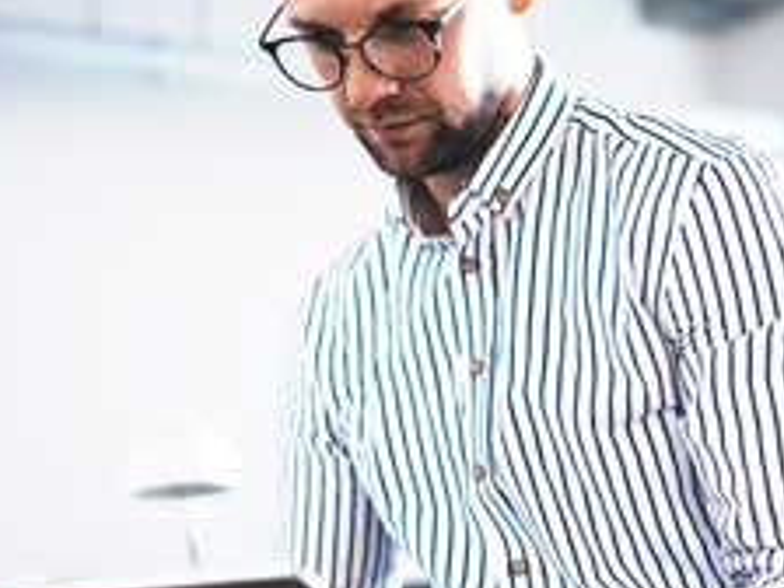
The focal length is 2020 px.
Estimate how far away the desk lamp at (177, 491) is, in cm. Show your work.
Edges: (196, 429), (196, 572)
Physical size ≈ 17.7 cm
Size in pixels = 572 - 429 = 143 px
Depth = focal length · physical size / size in pixels = 2020 · 17.7 / 143 = 250.0 cm
